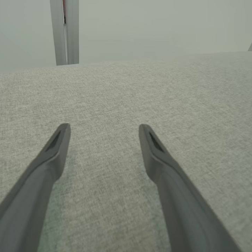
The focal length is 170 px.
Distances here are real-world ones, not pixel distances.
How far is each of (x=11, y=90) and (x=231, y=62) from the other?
36.9 cm

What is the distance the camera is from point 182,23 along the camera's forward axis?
0.672 m

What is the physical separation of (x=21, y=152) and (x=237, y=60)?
407 millimetres

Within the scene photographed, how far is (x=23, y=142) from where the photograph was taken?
0.112 metres

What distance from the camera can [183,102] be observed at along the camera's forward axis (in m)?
0.185

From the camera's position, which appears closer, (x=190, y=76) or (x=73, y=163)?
(x=73, y=163)

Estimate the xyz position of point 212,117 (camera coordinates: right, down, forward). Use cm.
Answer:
(7.9, -0.8, 17.0)

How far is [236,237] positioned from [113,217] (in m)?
0.063

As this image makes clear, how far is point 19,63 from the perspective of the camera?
1.502 ft

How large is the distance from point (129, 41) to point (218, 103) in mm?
503

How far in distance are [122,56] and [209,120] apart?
0.533 meters

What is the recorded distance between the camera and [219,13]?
2.406 ft

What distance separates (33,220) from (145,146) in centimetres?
6.1

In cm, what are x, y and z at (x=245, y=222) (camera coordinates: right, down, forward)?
(6.4, 5.2, 10.0)

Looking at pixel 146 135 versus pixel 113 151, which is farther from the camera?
pixel 113 151

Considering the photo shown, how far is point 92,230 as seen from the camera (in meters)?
0.081

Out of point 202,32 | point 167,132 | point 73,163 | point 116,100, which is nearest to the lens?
point 73,163

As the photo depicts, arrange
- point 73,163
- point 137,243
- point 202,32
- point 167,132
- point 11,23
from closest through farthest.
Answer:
point 137,243, point 73,163, point 167,132, point 11,23, point 202,32

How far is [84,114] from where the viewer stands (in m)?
0.145

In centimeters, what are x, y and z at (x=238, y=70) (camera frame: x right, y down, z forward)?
(17.9, -8.9, 29.5)

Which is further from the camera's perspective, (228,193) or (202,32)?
(202,32)

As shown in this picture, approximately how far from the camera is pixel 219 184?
0.115 metres

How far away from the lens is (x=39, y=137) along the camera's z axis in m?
0.118
